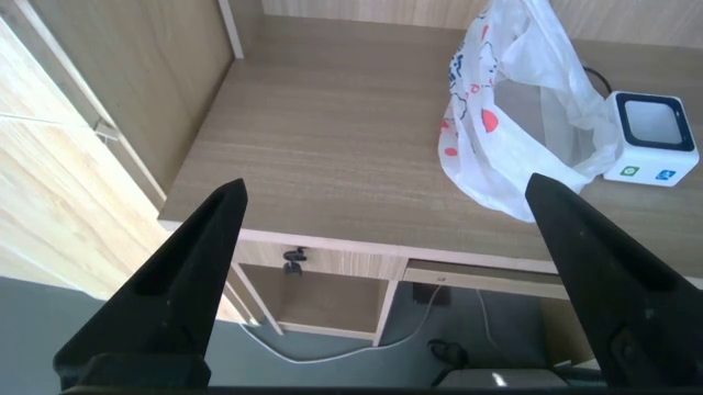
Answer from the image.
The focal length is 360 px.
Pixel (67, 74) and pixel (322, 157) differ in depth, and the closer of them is pixel (67, 74).
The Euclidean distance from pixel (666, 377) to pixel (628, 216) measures 49 centimeters.
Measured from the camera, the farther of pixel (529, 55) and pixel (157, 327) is pixel (529, 55).
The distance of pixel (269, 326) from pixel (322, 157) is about 73 centimeters.
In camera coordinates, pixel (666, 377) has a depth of 7 centimeters.
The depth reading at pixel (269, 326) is 107 centimeters.
